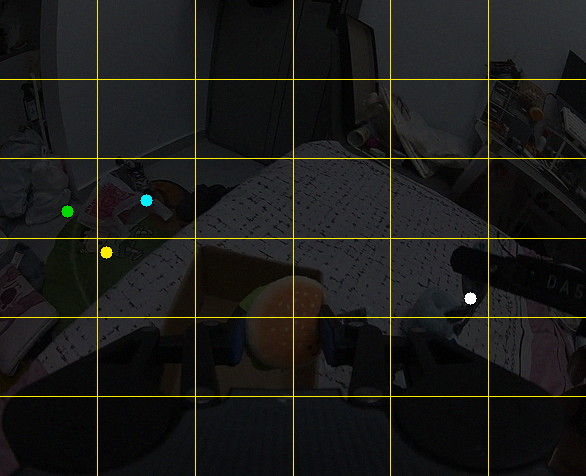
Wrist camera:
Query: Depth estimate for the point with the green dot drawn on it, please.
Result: about 98.9 cm
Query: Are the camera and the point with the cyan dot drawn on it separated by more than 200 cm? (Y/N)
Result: N
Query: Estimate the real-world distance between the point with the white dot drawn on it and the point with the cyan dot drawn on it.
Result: about 112.7 cm
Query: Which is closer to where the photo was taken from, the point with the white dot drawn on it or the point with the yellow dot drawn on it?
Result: the point with the white dot drawn on it
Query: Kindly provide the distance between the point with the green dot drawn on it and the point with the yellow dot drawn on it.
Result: about 37.9 cm
